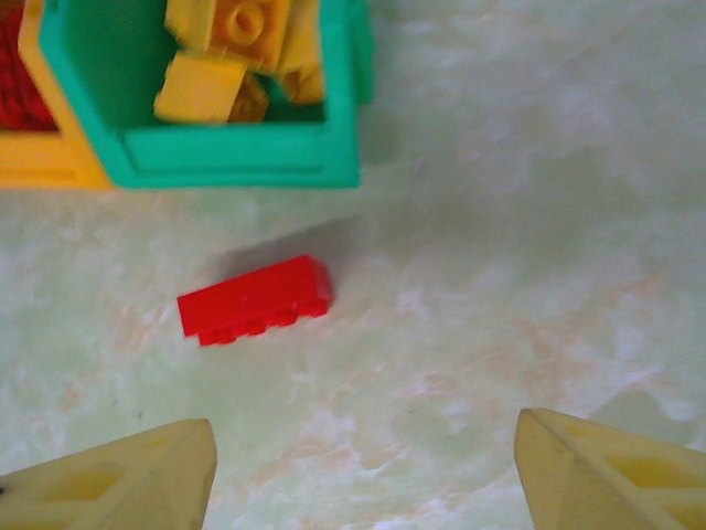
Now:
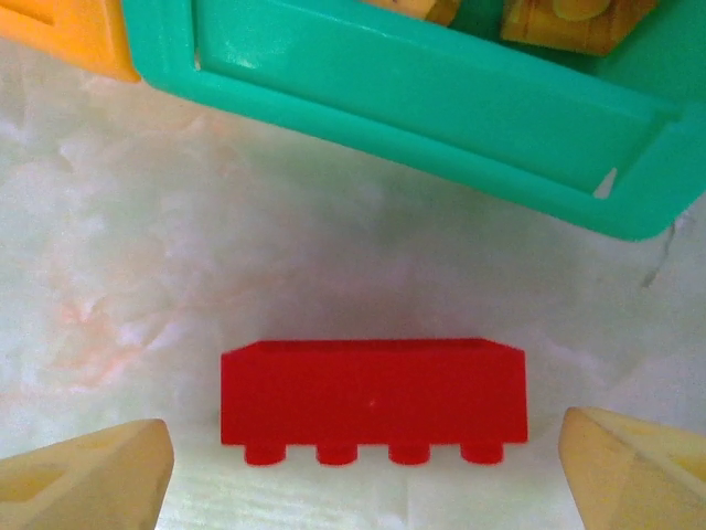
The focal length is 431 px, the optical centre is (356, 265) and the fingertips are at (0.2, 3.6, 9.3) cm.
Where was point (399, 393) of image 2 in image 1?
[257, 289]
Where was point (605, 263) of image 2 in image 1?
[380, 204]
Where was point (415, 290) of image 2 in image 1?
[283, 250]
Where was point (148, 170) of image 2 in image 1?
[139, 232]
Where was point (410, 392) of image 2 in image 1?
[262, 287]
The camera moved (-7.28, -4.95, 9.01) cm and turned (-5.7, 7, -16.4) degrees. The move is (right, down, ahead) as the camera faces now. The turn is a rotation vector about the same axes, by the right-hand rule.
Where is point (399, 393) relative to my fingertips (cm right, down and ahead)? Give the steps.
In image 1: (257, 289)
Lens distortion: small
Without the rotation = (257, 289) rotated by (5.7, -7, 16.4) degrees = (203, 209)
Shift in x = 203 - 399 = -196 px
Pixels from centre = 203 - 356 = -153 px
Depth = (focal length * move right - pixels from centre * move ahead) / shift = (431 * (-7.28) - (-153) * 9.01) / (-196) = (-3137.68 - (-1378.53)) / (-196) = -1759.15 / (-196) = 9.0 cm
Right of the camera = (x - centre x) * depth / focal length = (399 - 356) * 9.0 / 431 = 0.9 cm
Down from the camera = (y - centre y) * depth / focal length = (393 - 265) * 9.0 / 431 = 2.7 cm
Offset = (right, down, depth) - fingertips = (0.9, 2.7, 9.0) - (0.2, 3.6, 9.3) = (0.7, -0.9, -0.3) cm
Between the fingers? yes
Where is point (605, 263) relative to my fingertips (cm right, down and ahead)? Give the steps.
In image 1: (380, 204)
Lens distortion: small
Without the rotation = (380, 204) rotated by (5.7, -7, 16.4) degrees = (351, 162)
Shift in x = 351 - 605 = -254 px
Pixels from centre = 351 - 356 = -5 px
Depth = (focal length * move right - pixels from centre * move ahead) / shift = (431 * (-7.28) - (-5) * 9.01) / (-254) = (-3137.68 - (-45.05)) / (-254) = -3092.63 / (-254) = 12.2 cm
Right of the camera = (x - centre x) * depth / focal length = (605 - 356) * 12.2 / 431 = 7.0 cm
Down from the camera = (y - centre y) * depth / focal length = (263 - 265) * 12.2 / 431 = -0.1 cm
Offset = (right, down, depth) - fingertips = (7.0, -0.1, 12.2) - (0.2, 3.6, 9.3) = (6.8, -3.7, 2.9) cm
Between the fingers? no
